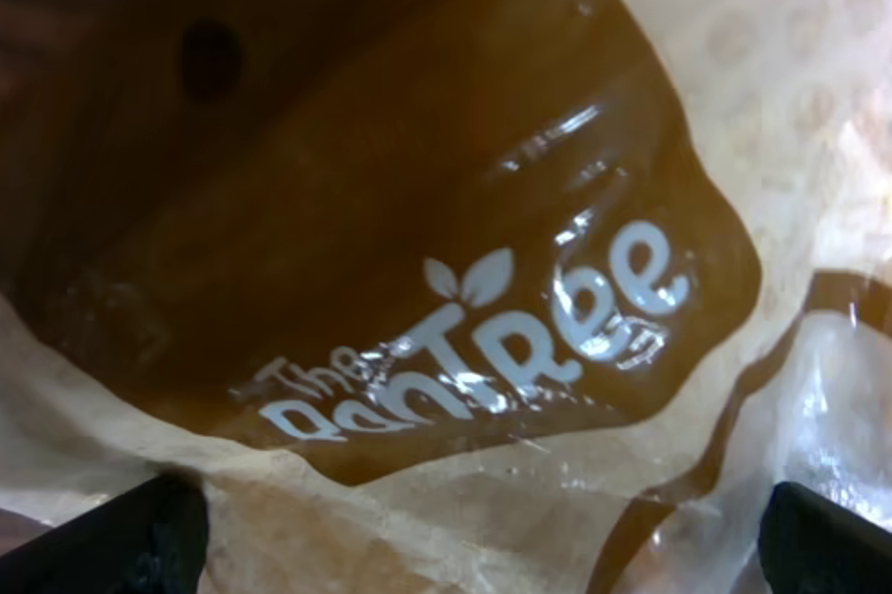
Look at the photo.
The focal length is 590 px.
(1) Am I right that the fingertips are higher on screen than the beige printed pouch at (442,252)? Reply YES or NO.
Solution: NO.
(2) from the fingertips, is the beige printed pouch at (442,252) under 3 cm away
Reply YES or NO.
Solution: NO.
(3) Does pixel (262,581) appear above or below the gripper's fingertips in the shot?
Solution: Below.
